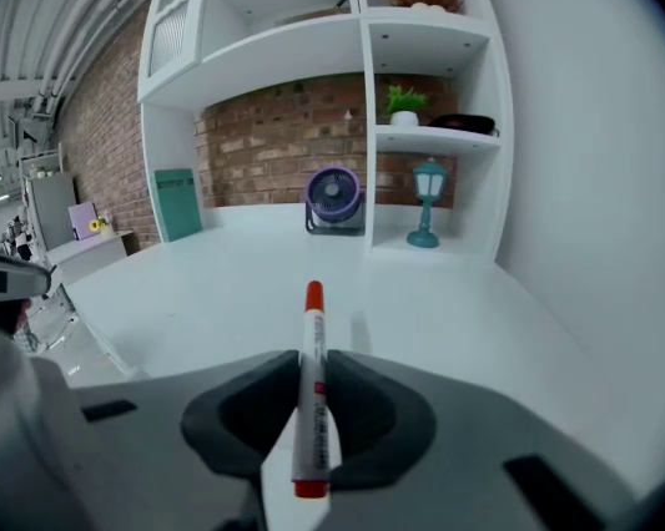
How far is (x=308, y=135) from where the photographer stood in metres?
0.586

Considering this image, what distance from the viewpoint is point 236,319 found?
0.212 meters

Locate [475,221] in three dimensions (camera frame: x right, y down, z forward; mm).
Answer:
(348, -102, 394)

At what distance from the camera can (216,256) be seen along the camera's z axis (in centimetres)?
40.3

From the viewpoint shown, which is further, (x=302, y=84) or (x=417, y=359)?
(x=302, y=84)

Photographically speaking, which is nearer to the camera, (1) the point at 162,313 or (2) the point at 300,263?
(1) the point at 162,313

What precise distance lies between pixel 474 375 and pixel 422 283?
0.545 feet

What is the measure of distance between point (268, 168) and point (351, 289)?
24.63 inches

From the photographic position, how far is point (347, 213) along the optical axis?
48.6 centimetres

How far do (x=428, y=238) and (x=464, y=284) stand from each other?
15.3 centimetres

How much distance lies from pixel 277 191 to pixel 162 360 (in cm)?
68.3

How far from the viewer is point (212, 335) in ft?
0.605

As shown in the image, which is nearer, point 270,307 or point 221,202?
point 270,307

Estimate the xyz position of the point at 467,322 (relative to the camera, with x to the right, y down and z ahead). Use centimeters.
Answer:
(16.9, 7.2, 20.8)

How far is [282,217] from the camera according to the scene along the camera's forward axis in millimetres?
645

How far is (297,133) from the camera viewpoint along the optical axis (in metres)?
0.588

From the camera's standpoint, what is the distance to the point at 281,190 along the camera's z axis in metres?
0.689

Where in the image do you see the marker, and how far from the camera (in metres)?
(310, 390), 0.100 metres
